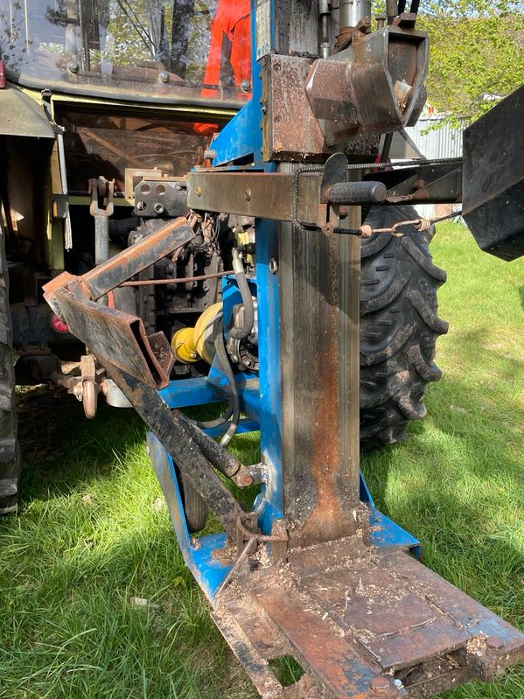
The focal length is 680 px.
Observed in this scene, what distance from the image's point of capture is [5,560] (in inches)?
99.0

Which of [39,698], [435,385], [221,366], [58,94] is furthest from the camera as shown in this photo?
[435,385]

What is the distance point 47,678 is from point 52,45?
2.42 meters

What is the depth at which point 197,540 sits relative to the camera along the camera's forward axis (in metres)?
2.08

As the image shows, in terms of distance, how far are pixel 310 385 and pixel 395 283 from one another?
95 centimetres

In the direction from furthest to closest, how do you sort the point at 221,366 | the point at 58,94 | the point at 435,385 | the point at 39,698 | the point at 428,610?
the point at 435,385 > the point at 58,94 > the point at 221,366 > the point at 39,698 > the point at 428,610

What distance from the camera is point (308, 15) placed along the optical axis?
67.0 inches

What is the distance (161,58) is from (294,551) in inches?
92.2

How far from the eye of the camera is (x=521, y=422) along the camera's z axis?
3.79m

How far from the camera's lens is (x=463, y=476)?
122 inches

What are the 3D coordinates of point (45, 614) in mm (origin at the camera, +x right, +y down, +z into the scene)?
(-715, 875, 2255)

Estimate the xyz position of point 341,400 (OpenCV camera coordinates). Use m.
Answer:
(0.22, 0.14, 1.86)

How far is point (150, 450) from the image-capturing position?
8.66 feet

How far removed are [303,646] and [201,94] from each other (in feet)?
8.13

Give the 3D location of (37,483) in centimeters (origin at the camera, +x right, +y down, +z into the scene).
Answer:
(-98, 58, 297)

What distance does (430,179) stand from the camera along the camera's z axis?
5.22ft

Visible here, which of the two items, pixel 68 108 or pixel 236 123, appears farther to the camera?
pixel 68 108

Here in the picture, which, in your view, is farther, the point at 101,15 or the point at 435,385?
the point at 435,385

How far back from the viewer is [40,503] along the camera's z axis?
2.83 metres

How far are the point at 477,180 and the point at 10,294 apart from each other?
2.38m

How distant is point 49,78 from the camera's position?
113 inches

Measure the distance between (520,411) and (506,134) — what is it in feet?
9.64

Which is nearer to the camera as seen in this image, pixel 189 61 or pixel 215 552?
pixel 215 552
